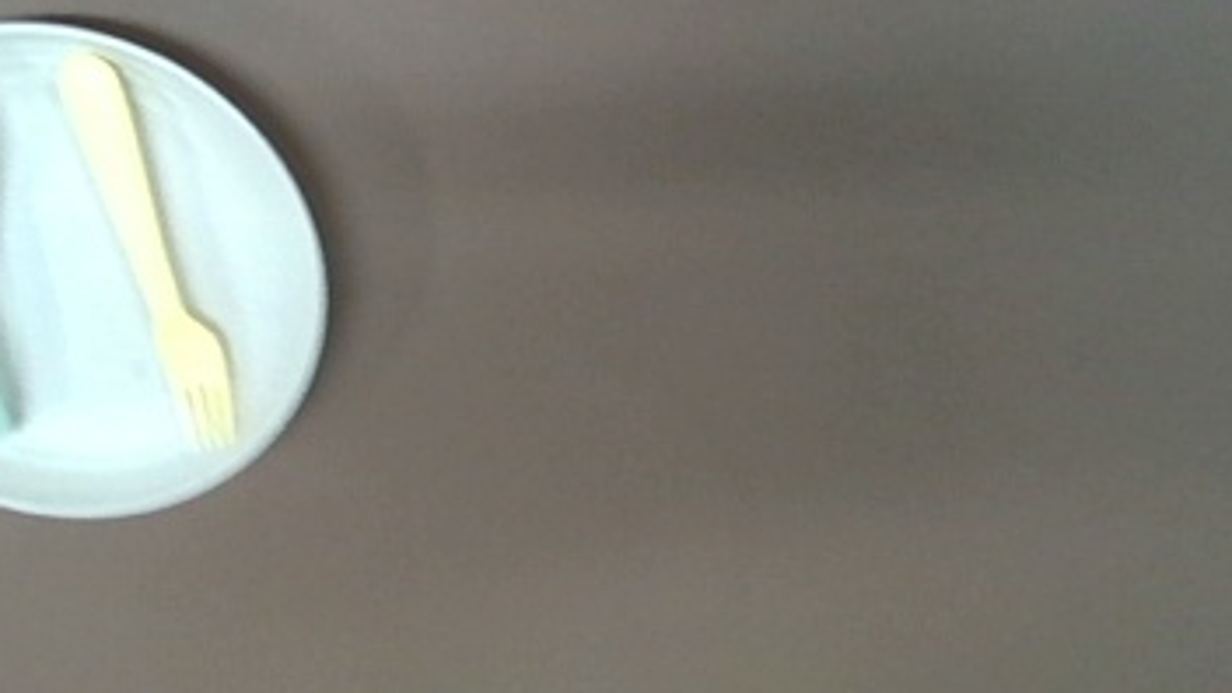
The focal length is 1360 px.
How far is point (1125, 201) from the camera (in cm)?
51.1
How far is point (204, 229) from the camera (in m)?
0.511
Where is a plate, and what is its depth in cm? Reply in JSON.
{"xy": [96, 446], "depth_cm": 55.2}
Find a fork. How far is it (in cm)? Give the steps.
Pixel: (96, 103)
Endpoints: (78, 49), (226, 446)
Span in the image = sqrt((226 - 78)^2 + (446 - 49)^2) = 424 px
Actual span ≈ 16.6 cm
Depth = focal length * actual span / span in the image = 1360 * 16.6 / 424 = 53.2 cm
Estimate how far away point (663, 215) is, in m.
0.512
